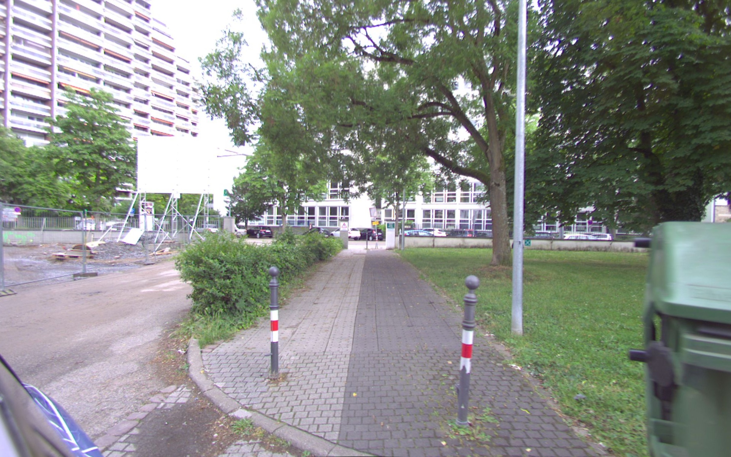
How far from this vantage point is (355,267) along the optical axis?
11.2m

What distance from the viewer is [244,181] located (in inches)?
1658

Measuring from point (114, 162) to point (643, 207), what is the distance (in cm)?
3201

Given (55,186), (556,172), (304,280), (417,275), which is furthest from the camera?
(55,186)

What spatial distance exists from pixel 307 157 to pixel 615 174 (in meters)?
10.0

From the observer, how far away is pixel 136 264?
545 inches

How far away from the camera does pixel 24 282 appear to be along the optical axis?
934 cm

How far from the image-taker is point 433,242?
24.5 metres

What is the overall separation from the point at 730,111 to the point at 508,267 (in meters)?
7.65

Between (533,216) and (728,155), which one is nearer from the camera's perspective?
(728,155)

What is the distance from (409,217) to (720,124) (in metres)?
45.0

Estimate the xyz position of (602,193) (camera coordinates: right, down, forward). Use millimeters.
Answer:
(8223, -1102, 12865)

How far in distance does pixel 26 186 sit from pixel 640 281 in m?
56.1

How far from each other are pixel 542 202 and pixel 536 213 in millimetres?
430

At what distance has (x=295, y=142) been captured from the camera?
9.26m

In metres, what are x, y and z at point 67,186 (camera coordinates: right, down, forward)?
(-37.52, -5.07, 48.71)

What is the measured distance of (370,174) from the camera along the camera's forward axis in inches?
745

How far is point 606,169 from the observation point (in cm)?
1263

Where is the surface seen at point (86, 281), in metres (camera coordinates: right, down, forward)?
(-7.01, 1.35, 9.73)

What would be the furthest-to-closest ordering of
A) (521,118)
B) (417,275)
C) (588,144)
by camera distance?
(588,144) > (417,275) > (521,118)

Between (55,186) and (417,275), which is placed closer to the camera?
(417,275)

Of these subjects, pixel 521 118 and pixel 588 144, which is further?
pixel 588 144

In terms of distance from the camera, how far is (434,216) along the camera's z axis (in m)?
55.5
